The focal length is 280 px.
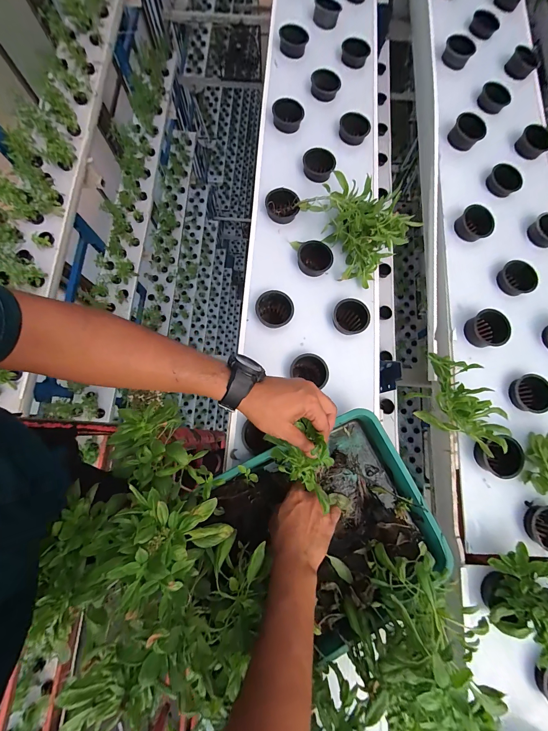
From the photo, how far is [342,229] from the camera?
23.18 inches

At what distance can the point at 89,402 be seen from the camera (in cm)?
207.5

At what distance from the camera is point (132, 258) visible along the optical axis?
2356 mm

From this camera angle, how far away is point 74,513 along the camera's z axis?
0.358 meters

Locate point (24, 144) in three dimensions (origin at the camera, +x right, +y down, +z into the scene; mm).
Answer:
(-1332, -1181, 1501)

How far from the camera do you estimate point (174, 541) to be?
32.7 cm

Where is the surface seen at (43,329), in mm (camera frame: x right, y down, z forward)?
(-207, -33, 253)

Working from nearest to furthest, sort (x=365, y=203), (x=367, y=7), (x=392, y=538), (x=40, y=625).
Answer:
(x=40, y=625) → (x=392, y=538) → (x=365, y=203) → (x=367, y=7)

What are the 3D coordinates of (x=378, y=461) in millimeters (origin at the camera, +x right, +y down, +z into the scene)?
(197, 181, 529)

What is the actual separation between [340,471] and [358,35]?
3.631 feet

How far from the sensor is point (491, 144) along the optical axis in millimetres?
695

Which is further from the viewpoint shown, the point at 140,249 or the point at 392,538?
the point at 140,249

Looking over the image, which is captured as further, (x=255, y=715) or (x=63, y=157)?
(x=63, y=157)

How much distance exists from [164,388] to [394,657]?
452 mm

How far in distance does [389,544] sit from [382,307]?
4.074 ft

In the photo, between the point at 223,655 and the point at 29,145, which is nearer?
the point at 223,655

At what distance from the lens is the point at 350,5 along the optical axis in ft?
2.534

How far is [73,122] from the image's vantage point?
5.331ft

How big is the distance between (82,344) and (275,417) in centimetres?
21.3

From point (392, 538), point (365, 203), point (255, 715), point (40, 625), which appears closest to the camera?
point (255, 715)

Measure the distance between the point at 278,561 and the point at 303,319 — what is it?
1.397 ft

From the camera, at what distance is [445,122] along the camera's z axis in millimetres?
680

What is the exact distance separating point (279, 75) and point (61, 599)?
3.575 ft
